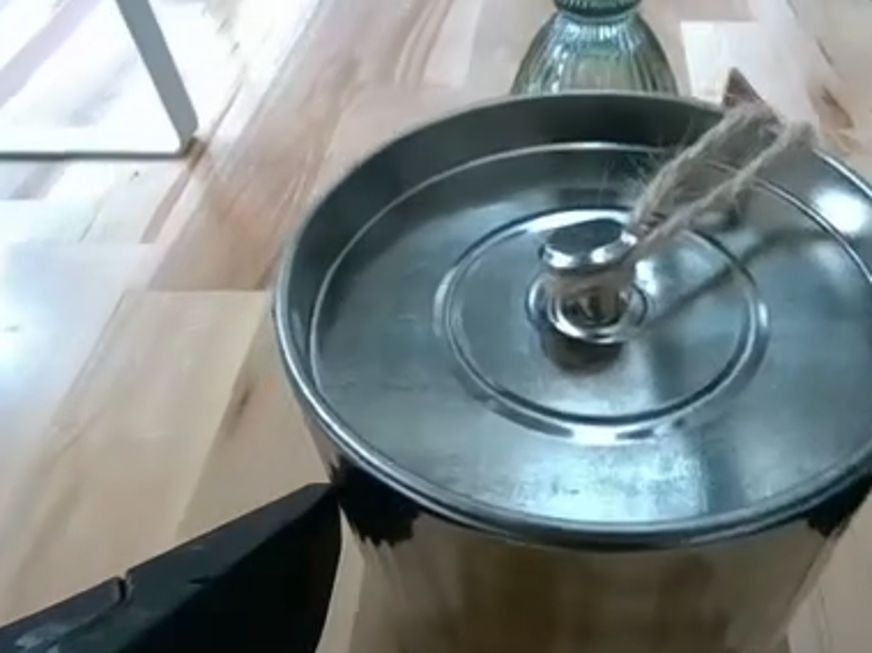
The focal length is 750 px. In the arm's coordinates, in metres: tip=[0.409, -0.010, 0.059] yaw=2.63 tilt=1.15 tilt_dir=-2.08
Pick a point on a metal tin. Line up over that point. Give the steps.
Metal tin: at (601, 488)
Where the gripper would land: (617, 536)
Gap right in the image ≈ -0.005 m
Gap up in the image ≈ -0.016 m (measured parallel to the ground, though from here the point appears above the landing spot)
Image right, in the arm's axes = (cos(yaw), sin(yaw)) = (cos(2.63), sin(2.63)) = (-0.872, 0.490)
Image up, in the arm's axes = (-sin(yaw), cos(yaw)) = (-0.490, -0.872)
Move = gap right * image right + gap up * image up = -0.005 * (-0.872, 0.490) + (-0.016) * (-0.490, -0.872) = (0.012, 0.012) m
New position = tip + move = (0.409, -0.010) + (0.012, 0.012) = (0.421, 0.002) m
Length of the move = sqrt(0.012^2 + 0.012^2) = 0.017 m
Lined up before moving (within 0.02 m)? 0.017 < 0.02, so yes
